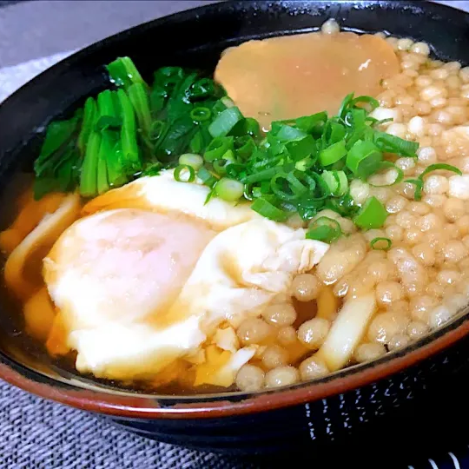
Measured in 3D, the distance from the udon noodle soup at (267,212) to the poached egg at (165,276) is 0.033 m.
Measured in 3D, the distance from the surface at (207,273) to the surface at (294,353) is 0.032 m.
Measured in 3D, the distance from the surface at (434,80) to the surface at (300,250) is 0.088 m.
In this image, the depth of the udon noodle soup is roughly 0.274 m.
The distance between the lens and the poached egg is 0.264 m.
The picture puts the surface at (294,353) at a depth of 0.251 m.
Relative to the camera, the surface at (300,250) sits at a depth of 0.267 m.
